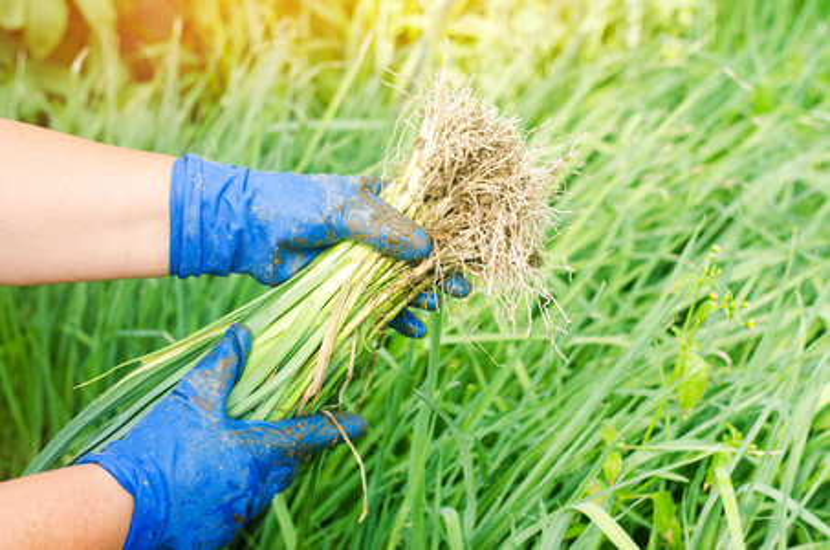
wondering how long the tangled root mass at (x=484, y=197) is 0.179 m
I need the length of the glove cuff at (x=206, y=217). 0.077 m
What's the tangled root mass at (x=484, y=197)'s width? 0.101 m
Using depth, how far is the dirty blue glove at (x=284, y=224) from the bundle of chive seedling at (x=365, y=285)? 0.072 m
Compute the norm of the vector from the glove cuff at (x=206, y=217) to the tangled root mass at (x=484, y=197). 0.190 m
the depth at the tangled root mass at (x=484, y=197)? 0.477 m
